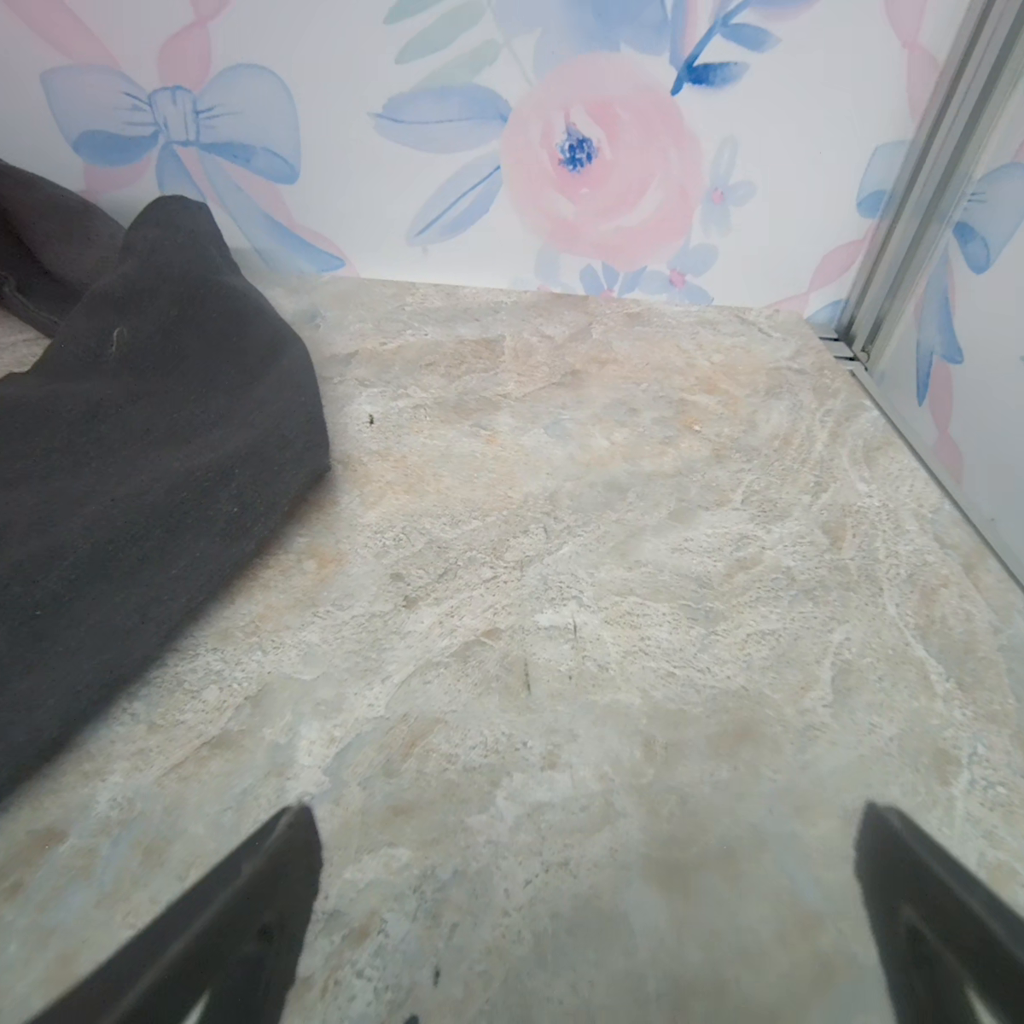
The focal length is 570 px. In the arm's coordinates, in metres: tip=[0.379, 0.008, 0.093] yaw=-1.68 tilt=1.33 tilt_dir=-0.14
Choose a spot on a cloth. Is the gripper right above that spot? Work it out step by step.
Cloth: pixel (32, 520)
Spot straight below the gripper: (545, 976)
Offset right in the image ≈ -0.198 m
Offset up in the image ≈ 0.122 m
Image right, in the arm's axes = (cos(yaw), sin(yaw)) = (cos(-1.68), sin(-1.68)) = (-0.109, -0.994)
Image up, in the arm's axes = (-sin(yaw), cos(yaw)) = (0.994, -0.109)
Move = offset right × image right + offset up × image up = -0.198 × (-0.109, -0.994) + 0.122 × (0.994, -0.109) = (0.143, 0.184) m
Target = tip + move = (0.379, 0.008) + (0.143, 0.184) = (0.522, 0.192) m
Length of the move = √(0.143² + 0.184²) = 0.233 m
Lined up (within 0.02 m)? 0.233 ≥ 0.02, so no
